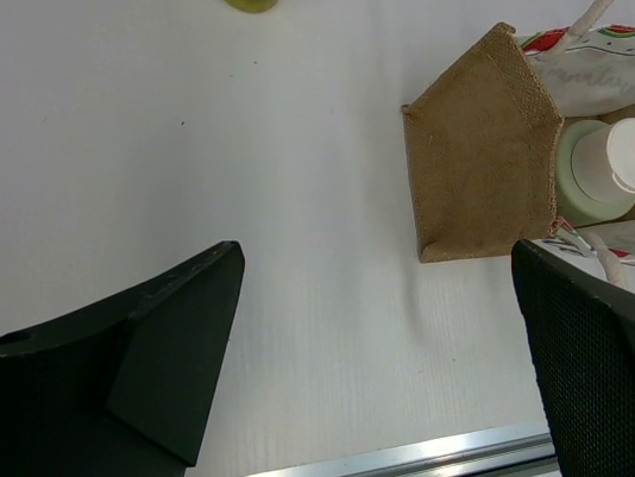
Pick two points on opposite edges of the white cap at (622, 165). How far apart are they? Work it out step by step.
Real size: about 4.4 cm
Endpoints: (611, 125), (630, 195)
Apparent size = sqrt((630 - 611)^2 + (195 - 125)^2) = 73 px
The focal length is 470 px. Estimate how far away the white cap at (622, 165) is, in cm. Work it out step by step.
Depth = focal length * real size / apparent size = 470 * 4.4 / 73 = 28.3 cm
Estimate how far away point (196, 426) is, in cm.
11.4
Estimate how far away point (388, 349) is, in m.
0.370
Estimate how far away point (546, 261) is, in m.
0.121
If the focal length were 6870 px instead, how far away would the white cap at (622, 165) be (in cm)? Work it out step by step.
Depth = focal length * real size / apparent size = 6870 * 4.4 / 73 = 414.1 cm
